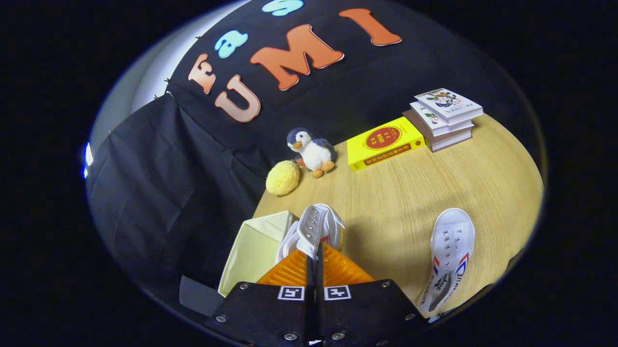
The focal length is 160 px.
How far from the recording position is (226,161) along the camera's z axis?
1.028 m

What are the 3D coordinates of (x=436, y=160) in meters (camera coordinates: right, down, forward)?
(0.338, -0.061, 0.341)

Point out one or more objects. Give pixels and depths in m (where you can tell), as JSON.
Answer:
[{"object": "white canvas sneaker", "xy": [314, 226]}, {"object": "yellow plush ball", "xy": [282, 178], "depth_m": 0.649}, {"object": "yellow book", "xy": [384, 143], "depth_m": 0.479}, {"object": "plush penguin", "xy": [313, 151], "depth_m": 0.605}, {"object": "wooden counter", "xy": [410, 202], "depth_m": 0.320}]

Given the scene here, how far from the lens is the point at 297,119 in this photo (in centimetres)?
78.0

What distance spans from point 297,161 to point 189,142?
2.977 feet

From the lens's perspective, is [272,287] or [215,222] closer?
[272,287]

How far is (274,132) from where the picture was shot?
0.890m

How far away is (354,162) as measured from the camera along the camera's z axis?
0.506 m

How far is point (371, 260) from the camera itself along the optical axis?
0.912 ft

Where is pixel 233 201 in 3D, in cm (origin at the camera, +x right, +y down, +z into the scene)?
(-59.4, 18.4, 105.3)

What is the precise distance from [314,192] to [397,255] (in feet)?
1.299

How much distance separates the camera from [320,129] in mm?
792

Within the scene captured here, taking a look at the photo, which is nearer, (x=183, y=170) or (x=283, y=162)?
(x=283, y=162)

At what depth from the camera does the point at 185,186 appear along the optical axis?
0.809m

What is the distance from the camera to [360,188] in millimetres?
460

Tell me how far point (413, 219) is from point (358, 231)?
0.137m

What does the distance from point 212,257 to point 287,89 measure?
49.67 inches

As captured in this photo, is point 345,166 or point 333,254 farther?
point 345,166
